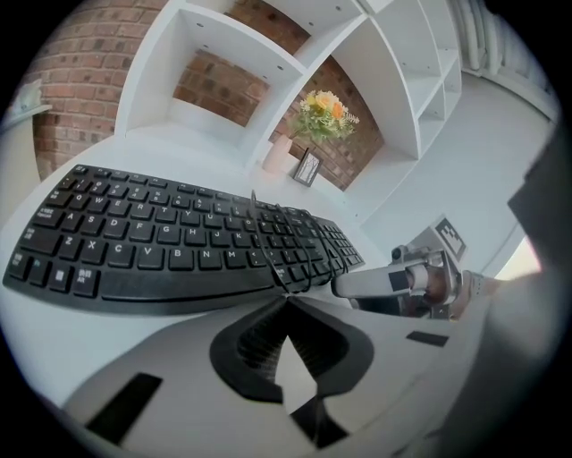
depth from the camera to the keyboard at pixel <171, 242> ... 8.3 cm.
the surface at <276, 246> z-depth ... 14.8 cm.
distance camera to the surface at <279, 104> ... 20.9 cm.
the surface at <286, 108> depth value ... 20.7 cm.
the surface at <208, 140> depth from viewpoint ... 30.1 cm.
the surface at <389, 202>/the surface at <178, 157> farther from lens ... The surface at <389, 202>.
